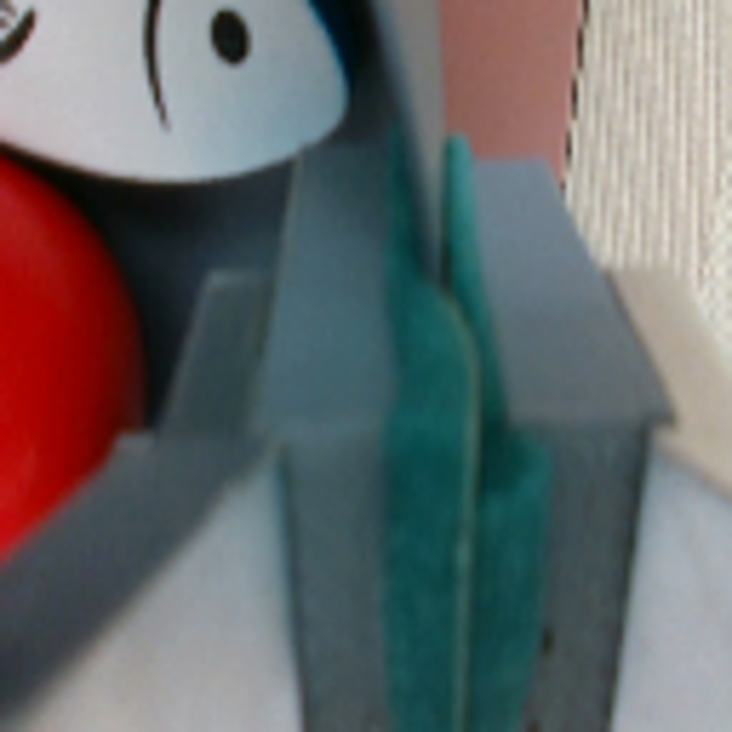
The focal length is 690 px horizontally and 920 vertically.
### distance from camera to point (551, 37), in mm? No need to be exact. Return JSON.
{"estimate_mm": 152}

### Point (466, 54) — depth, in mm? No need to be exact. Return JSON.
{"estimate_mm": 152}

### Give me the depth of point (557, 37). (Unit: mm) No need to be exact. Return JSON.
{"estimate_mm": 152}

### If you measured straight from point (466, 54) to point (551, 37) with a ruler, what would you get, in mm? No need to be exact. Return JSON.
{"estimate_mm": 19}

